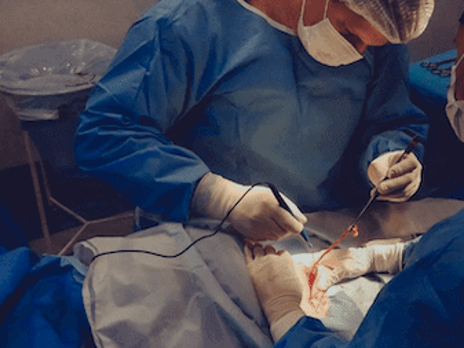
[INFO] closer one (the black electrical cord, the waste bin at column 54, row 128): The black electrical cord.
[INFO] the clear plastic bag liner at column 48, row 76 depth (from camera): 7.6 feet.
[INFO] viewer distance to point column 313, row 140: 5.6 feet.
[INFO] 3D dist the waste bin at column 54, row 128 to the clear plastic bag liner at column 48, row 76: 0.7 feet.
